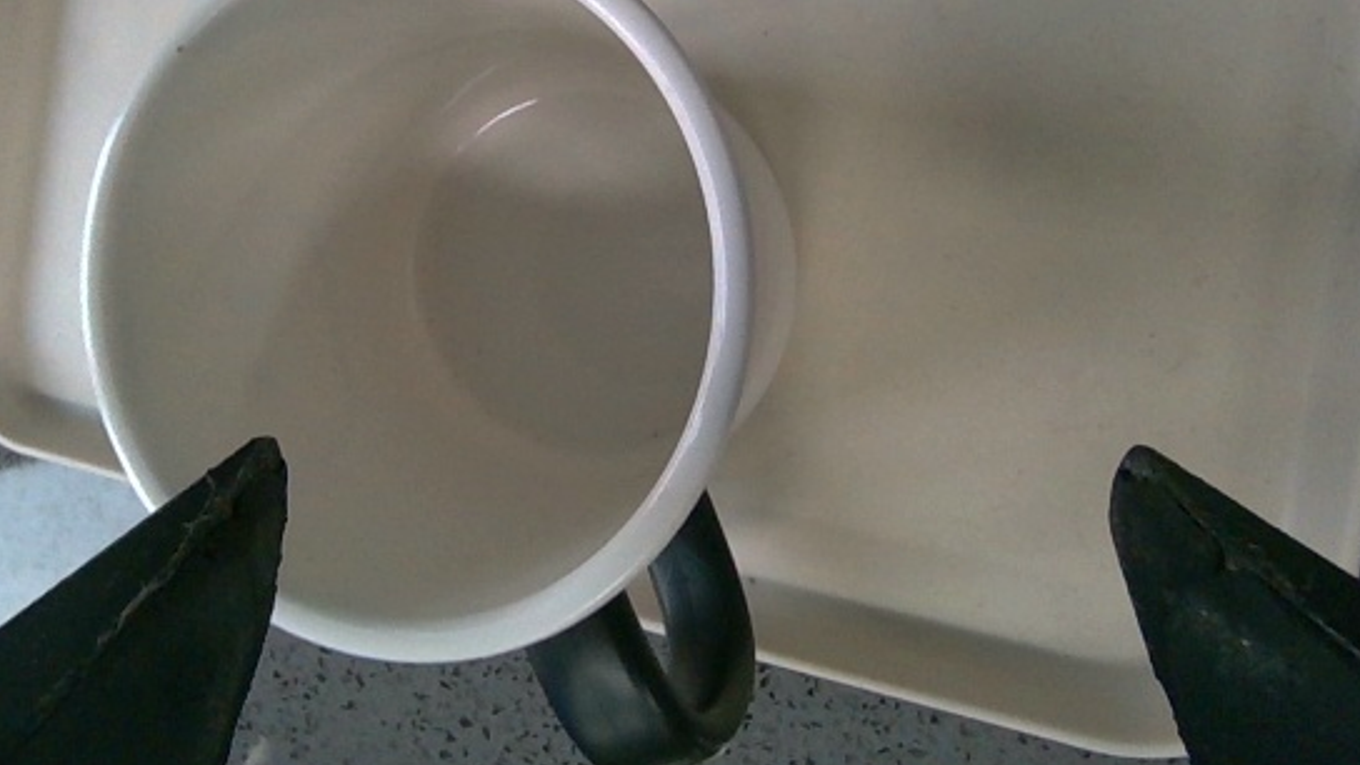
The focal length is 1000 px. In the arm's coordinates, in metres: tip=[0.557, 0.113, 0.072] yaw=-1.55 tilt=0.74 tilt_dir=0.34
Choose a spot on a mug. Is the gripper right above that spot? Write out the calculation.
Mug: pixel (431, 226)
Where the gripper would land: (720, 466)
Error right in the picture: about -0.076 m
Error up in the picture: about 0.046 m
Picture right, in the arm's axes = (cos(yaw), sin(yaw)) = (cos(-1.55), sin(-1.55)) = (0.021, -1.000)
Picture up, in the arm's axes = (-sin(yaw), cos(yaw)) = (1.000, 0.021)
Move = error right * picture right + error up * picture up = -0.076 * (0.021, -1.000) + 0.046 * (1.000, 0.021) = (0.044, 0.077) m
Target = tip + move = (0.557, 0.113) + (0.044, 0.077) = (0.601, 0.190) m
Length of the move = sqrt(0.044^2 + 0.077^2) = 0.089 m
Lined up (within 0.02 m)? 0.089 >= 0.02, so no
